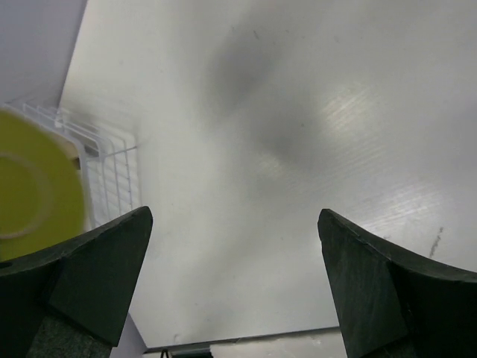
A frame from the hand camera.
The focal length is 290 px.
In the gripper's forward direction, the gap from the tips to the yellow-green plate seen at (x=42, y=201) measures 0.065 m.
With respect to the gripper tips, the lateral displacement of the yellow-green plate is 0.174 m to the left.
